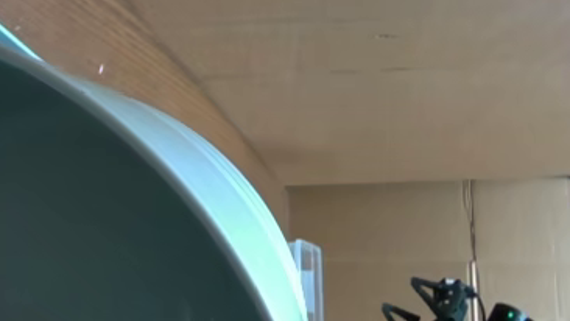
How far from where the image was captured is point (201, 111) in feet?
2.15

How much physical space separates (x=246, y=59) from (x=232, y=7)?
10.9cm

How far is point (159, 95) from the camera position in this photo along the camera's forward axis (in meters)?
0.52

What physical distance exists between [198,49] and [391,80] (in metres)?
0.24

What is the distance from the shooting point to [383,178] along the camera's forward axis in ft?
3.95

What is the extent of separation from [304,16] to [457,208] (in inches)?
36.25

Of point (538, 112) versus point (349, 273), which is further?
point (349, 273)

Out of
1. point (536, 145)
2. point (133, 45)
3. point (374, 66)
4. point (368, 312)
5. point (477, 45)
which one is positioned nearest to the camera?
point (133, 45)

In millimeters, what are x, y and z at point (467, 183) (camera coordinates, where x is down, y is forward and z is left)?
(58, 1271, -467)

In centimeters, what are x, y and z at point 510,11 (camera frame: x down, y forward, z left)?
(-14.0, 46.9, -21.2)

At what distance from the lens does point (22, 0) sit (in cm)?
32.1

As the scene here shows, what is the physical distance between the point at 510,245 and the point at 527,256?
0.05m

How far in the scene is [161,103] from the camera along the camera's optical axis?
525 millimetres

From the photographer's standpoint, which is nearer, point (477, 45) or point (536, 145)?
point (477, 45)

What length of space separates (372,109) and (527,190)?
71.3 centimetres

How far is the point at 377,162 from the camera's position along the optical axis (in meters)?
1.05

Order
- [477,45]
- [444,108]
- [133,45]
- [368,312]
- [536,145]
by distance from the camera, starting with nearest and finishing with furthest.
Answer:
1. [133,45]
2. [477,45]
3. [444,108]
4. [536,145]
5. [368,312]

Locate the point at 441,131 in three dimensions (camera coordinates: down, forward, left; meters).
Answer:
(-0.048, 0.843, -0.263)

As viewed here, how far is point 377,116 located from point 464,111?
0.13 m

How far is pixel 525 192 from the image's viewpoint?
1.24 m

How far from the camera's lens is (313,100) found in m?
0.70

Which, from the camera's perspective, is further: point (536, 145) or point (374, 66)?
point (536, 145)

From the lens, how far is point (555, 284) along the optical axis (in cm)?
118.8
